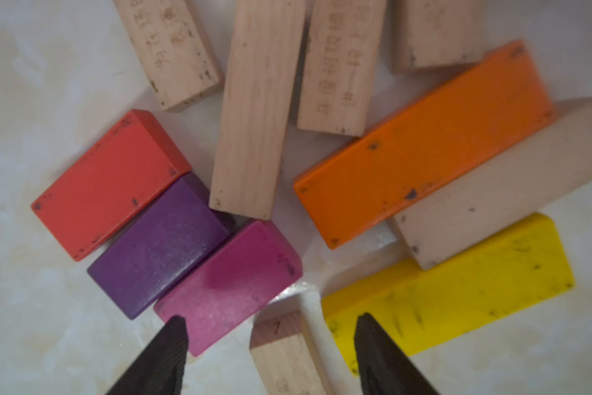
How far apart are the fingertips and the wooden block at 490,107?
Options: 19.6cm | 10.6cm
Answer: 10.6cm
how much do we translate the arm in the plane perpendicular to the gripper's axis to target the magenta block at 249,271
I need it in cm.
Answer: 0.8cm to the left / 0.6cm up.
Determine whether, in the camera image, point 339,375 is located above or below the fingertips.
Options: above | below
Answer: below
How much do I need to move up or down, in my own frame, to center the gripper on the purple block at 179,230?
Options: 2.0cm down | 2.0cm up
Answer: 2.0cm up
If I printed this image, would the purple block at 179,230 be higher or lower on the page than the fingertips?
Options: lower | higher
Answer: higher
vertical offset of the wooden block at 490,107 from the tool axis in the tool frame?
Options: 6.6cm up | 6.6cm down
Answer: 6.6cm up
